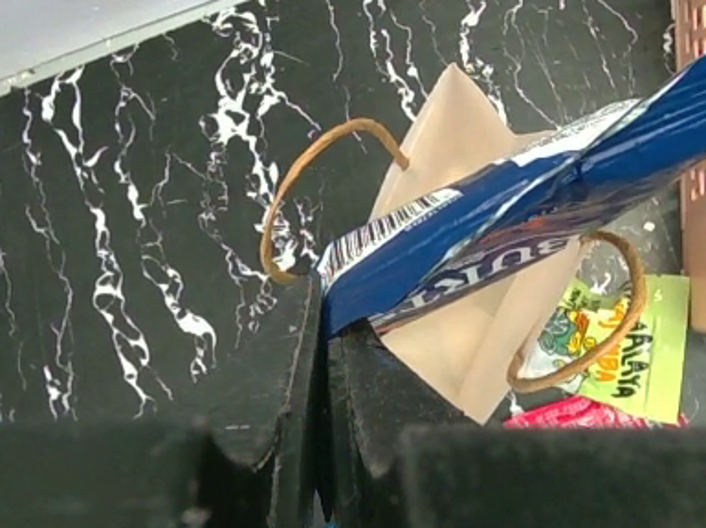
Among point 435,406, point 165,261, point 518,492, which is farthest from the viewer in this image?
point 165,261

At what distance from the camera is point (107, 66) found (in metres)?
0.568

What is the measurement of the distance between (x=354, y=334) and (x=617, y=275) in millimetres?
402

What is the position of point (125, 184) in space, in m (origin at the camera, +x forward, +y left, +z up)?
(0.557, 0.178, 0.063)

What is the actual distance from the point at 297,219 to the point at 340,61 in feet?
0.399

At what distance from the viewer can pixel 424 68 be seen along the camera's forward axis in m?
0.512

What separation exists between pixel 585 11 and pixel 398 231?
1.409 ft

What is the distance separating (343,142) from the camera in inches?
20.51

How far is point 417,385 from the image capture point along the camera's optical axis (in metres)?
0.090

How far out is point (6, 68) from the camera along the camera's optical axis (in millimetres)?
584

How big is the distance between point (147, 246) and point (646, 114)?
48.0cm

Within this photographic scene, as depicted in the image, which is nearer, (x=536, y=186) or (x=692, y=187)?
(x=536, y=186)

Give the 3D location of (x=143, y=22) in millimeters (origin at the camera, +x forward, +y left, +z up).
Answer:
(559, 168, 194)

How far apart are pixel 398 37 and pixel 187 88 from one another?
0.553 feet

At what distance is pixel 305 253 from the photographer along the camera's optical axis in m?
0.521

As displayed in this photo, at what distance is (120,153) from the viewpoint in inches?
22.05

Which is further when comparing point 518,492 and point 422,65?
point 422,65

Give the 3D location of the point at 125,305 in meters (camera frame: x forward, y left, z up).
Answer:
(0.550, 0.174, -0.031)

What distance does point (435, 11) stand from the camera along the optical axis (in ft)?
1.681

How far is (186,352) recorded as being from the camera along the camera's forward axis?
53.7cm

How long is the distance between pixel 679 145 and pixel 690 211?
369mm

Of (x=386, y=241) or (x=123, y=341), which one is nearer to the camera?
(x=386, y=241)

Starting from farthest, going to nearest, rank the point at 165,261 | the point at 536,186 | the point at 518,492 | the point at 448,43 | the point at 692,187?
the point at 165,261
the point at 448,43
the point at 692,187
the point at 536,186
the point at 518,492
